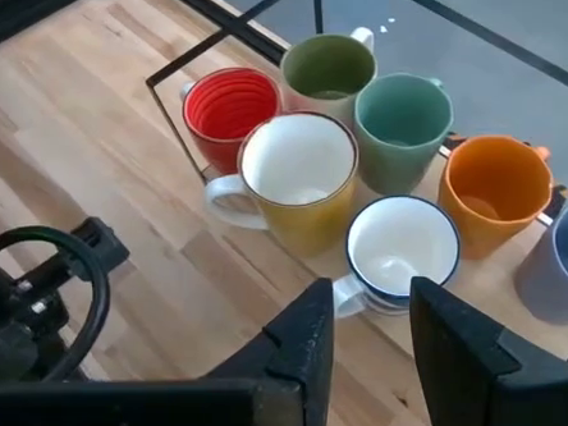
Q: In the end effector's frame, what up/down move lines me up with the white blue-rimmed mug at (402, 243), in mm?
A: Down 90 millimetres
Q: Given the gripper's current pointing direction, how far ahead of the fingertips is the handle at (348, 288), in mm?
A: 172 millimetres
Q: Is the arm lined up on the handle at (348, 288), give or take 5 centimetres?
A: No
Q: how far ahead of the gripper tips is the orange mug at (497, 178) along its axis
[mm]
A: 288 millimetres
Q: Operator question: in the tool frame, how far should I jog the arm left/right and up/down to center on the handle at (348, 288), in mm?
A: Left 1 millimetre, down 94 millimetres
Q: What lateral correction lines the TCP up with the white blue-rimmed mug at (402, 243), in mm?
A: Right 49 millimetres
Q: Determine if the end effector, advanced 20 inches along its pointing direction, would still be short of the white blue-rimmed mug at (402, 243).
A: No
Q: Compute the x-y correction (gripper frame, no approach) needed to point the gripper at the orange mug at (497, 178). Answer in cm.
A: Right 14.2 centimetres, down 4.1 centimetres
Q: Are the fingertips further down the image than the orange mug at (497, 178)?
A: Yes
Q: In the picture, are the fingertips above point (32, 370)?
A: Yes
